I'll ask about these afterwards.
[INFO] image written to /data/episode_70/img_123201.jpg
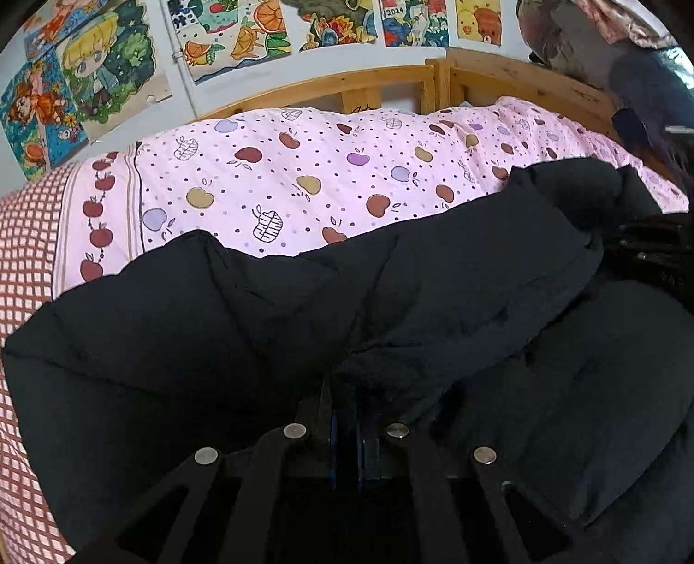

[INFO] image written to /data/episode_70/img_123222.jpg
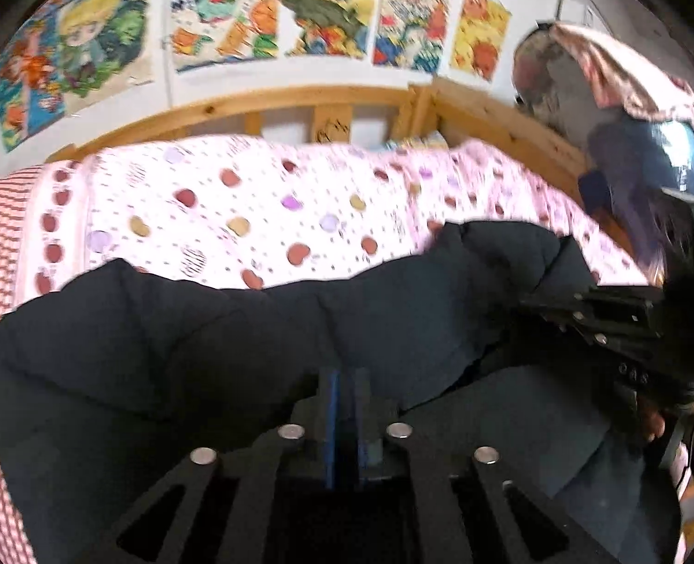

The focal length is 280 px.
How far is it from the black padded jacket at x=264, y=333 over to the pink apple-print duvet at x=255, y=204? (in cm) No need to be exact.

14 centimetres

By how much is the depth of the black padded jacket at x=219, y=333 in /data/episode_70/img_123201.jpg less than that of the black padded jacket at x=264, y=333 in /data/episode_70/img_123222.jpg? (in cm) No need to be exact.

2 centimetres

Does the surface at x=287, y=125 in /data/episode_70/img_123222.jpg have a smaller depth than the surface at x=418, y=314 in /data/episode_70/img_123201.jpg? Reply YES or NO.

NO

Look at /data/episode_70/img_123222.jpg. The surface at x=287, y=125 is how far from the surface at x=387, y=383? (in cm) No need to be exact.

76 centimetres

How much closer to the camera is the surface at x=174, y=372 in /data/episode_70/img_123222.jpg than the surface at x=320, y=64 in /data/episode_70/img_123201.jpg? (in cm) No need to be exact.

49 centimetres

